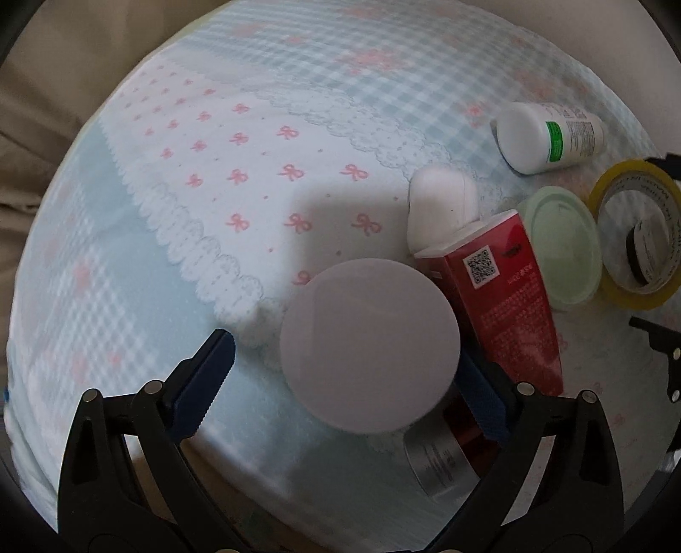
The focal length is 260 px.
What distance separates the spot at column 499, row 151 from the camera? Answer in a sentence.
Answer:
The distance from the camera to the spot at column 499, row 151 is 13.7 cm.
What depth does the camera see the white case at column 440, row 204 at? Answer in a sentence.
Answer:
Seen from the camera, the white case at column 440, row 204 lies at a depth of 10.7 cm.
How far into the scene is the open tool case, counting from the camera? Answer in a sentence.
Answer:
I can't tell, because I don't see any open tool case.
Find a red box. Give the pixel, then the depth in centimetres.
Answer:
column 502, row 293, 8.6 cm
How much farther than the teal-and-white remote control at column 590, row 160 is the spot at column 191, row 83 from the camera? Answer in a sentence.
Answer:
No teal-and-white remote control in view, so I can't say.
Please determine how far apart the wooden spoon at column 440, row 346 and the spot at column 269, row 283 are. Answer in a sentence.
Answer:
I can't answer that: there isn't a wooden spoon in the photo.
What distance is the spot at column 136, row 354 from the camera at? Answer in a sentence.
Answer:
The camera is separated from the spot at column 136, row 354 by 11.2 cm.
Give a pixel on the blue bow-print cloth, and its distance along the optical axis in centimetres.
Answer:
column 212, row 179, 12.6 cm
